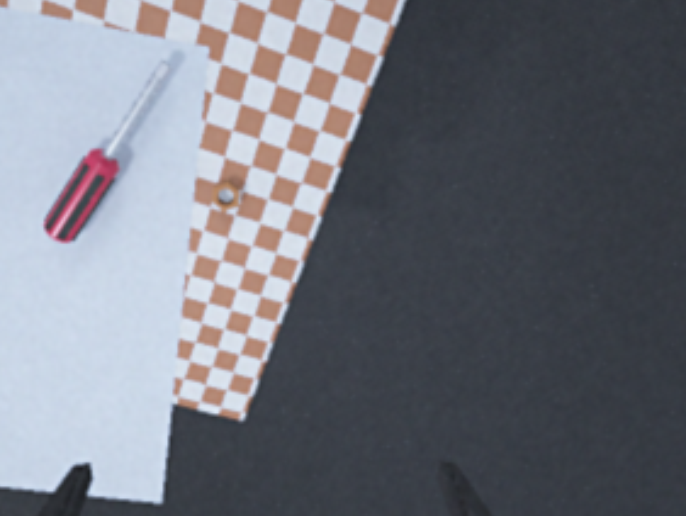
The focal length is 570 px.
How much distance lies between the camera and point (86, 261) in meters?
0.43

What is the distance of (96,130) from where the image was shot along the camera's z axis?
397mm

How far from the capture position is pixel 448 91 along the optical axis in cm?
110.7

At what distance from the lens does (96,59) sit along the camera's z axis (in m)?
0.38

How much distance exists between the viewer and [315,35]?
0.40m

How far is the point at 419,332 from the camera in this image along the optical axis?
129.8 centimetres

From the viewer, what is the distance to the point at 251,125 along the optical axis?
1.349 feet

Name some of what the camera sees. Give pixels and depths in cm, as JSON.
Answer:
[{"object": "nut", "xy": [220, 203], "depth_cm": 41.8}, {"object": "screwdriver", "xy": [98, 171], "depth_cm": 38.4}]
